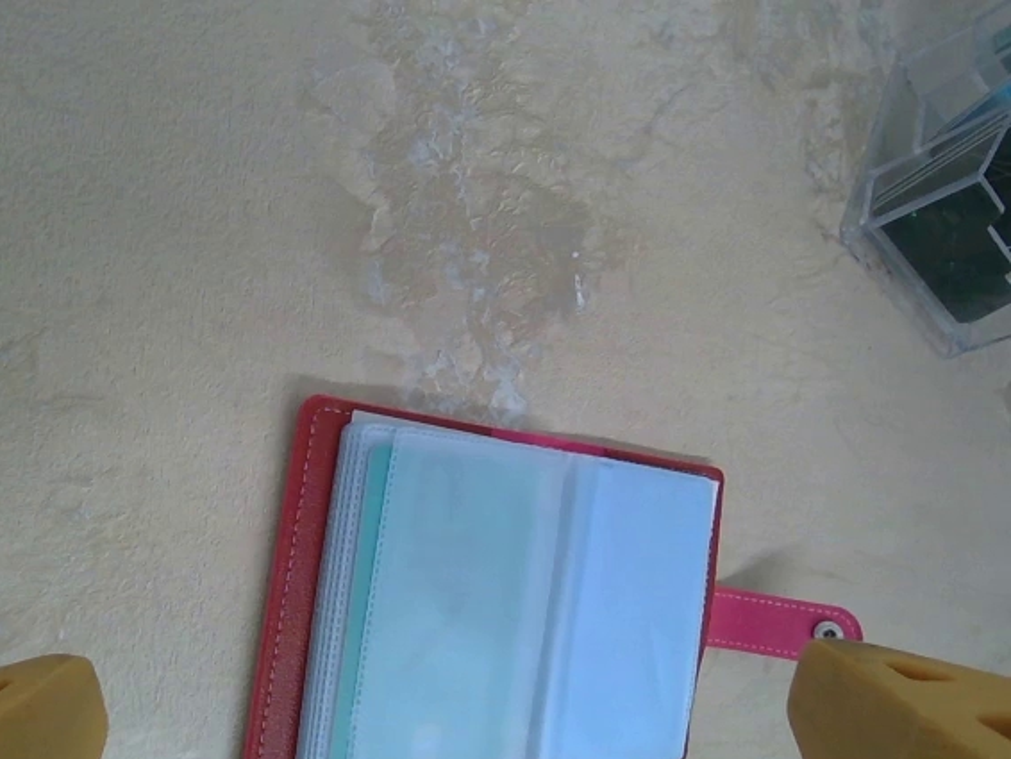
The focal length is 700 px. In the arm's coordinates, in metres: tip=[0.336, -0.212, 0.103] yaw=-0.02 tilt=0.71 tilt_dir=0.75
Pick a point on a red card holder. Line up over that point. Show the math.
Red card holder: at (774, 625)
Spot straight below the gripper: (247, 570)
Gap right in the picture ≈ 0.184 m
Gap up in the picture ≈ -0.035 m
Picture right, in the arm's axes = (cos(yaw), sin(yaw)) = (cos(-0.02), sin(-0.02)) = (1.000, -0.020)
Picture up, in the arm's axes = (-sin(yaw), cos(yaw)) = (0.020, 1.000)
Move = gap right × picture right + gap up × picture up = 0.184 × (1.000, -0.020) + (-0.035) × (0.020, 1.000) = (0.183, -0.039) m
Target = tip + move = (0.336, -0.212) + (0.183, -0.039) = (0.519, -0.251) m
Distance to move = √(0.183² + (-0.039)²) = 0.187 m
Lined up before the move (within 0.02 m)? 0.187 ≥ 0.02, so no
